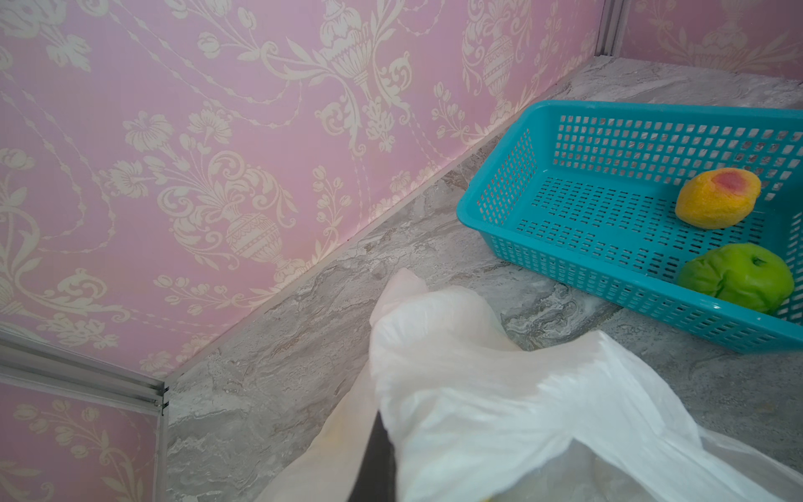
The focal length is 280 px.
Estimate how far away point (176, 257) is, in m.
0.444
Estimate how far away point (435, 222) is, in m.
0.530
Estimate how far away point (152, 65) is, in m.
0.324
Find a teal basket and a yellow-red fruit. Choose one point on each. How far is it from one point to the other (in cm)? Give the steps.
Teal basket: at (478, 208), depth ≈ 41.7 cm
Yellow-red fruit: at (717, 198), depth ≈ 34.1 cm
Offset in the image plane ≈ 27.0 cm
Depth offset = 41.7 - 34.1 = 7.6 cm
Straight-line distance = √(offset in the image plane² + depth offset²) = √(27.0² + 7.6²) = 28.0 cm
